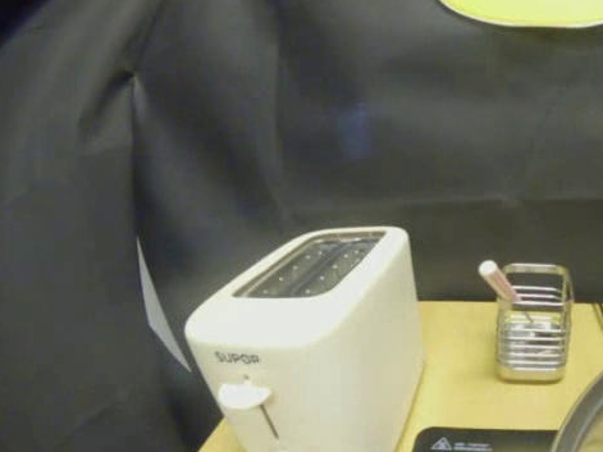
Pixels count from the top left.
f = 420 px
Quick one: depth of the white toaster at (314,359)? The camera is 24.1 cm from the white toaster at (314,359).
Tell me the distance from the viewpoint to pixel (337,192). It's 63.7 cm away.
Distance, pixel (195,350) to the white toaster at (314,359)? approx 9.2 cm
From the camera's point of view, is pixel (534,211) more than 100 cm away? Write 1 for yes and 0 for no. 0
